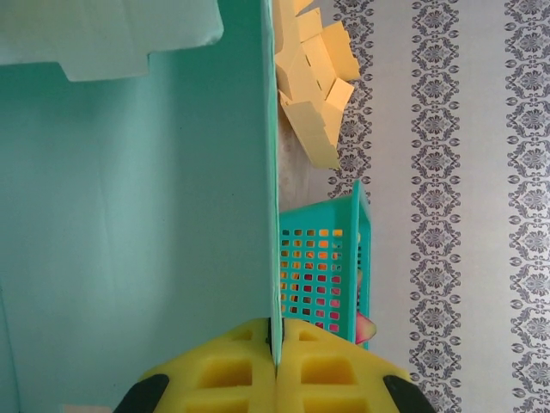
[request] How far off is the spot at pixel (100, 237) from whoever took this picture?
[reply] About 14.7 cm.
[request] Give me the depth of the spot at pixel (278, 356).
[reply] About 6.9 cm.
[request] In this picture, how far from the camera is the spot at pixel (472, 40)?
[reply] About 53.1 cm.
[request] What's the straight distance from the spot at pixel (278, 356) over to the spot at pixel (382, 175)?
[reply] About 51.9 cm.
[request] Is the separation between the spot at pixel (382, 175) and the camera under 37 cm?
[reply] No.
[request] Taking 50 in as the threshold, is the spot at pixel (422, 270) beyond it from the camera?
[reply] No.
